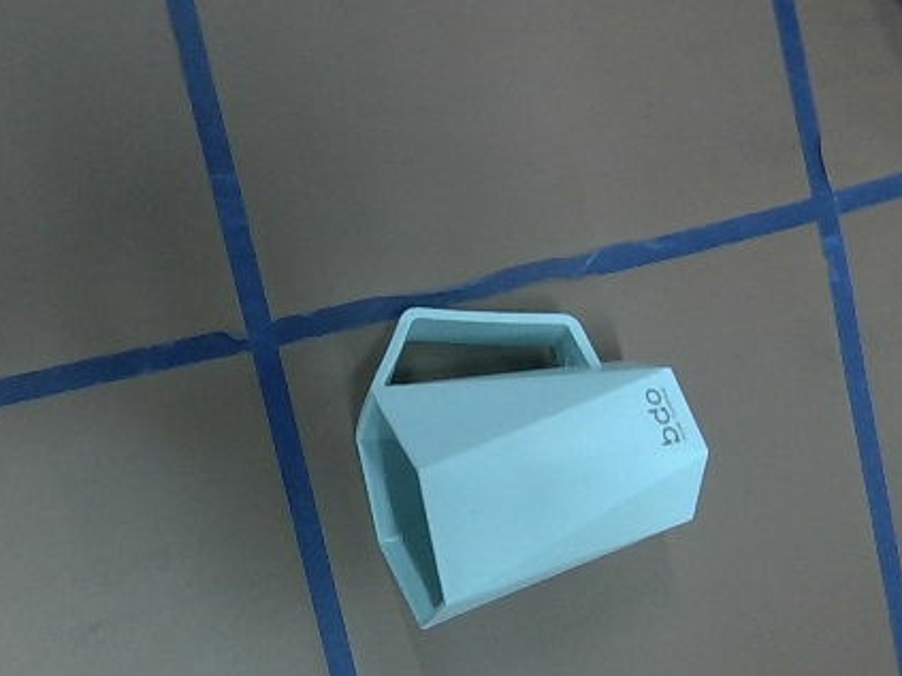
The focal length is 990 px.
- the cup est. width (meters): 0.120
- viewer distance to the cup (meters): 0.316
